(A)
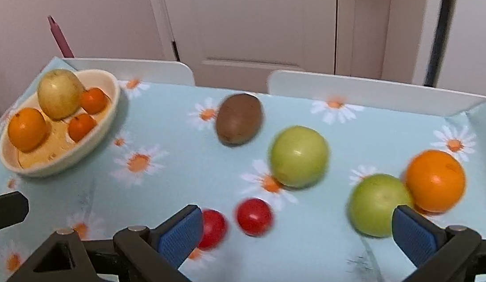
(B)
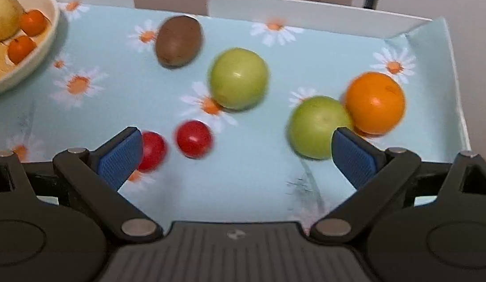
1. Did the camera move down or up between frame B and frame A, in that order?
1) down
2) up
2
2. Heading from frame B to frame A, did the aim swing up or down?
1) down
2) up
2
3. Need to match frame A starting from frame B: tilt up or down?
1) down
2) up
2
